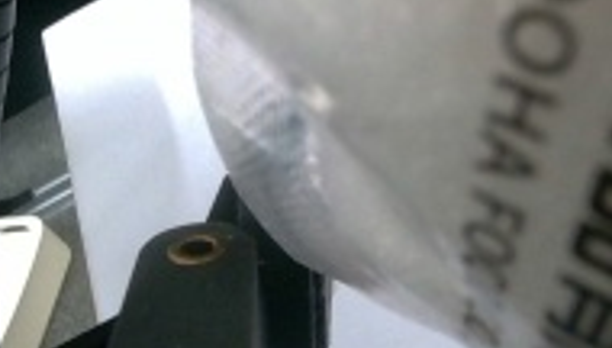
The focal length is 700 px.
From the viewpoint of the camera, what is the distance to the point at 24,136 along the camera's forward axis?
4.626ft

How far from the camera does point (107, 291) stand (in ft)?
0.91

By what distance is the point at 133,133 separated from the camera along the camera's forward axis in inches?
12.54

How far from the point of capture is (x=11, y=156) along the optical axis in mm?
1397

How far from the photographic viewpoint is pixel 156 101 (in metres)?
0.32

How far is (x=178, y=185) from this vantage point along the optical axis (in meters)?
0.29

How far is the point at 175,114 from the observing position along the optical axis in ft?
1.03

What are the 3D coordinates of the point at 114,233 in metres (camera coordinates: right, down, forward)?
(-0.075, 0.023, 0.291)

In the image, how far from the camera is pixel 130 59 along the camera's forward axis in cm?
34.8

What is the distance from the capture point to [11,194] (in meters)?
1.34
